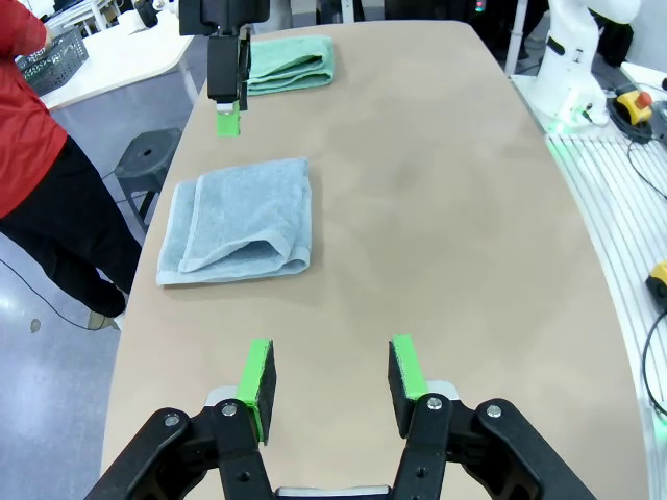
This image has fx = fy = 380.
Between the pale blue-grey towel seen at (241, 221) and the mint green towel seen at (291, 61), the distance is 13.4 inches.
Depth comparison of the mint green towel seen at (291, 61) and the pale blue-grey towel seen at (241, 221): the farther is the mint green towel.
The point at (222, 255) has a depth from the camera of 17.2 inches.
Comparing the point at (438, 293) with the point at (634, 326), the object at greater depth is the point at (634, 326).
